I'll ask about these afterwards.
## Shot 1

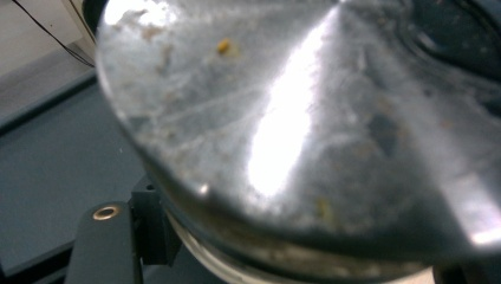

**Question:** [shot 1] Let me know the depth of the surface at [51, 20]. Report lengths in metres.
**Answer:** 1.55 m.

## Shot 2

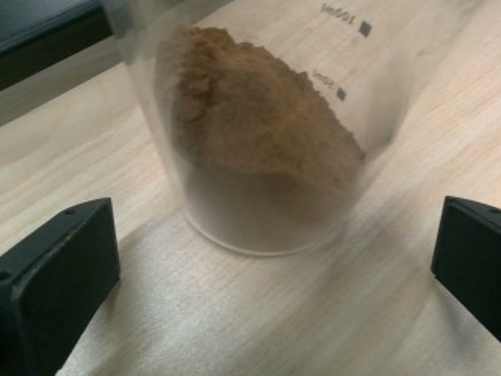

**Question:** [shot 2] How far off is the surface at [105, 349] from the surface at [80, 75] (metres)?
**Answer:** 0.12 m.

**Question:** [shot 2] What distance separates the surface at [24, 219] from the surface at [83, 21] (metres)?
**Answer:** 0.09 m.

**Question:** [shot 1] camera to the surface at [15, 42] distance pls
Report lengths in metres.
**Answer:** 1.47 m.

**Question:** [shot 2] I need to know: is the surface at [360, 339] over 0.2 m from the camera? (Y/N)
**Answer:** N.

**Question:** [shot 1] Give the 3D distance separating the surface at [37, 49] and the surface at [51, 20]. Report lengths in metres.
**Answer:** 0.19 m.

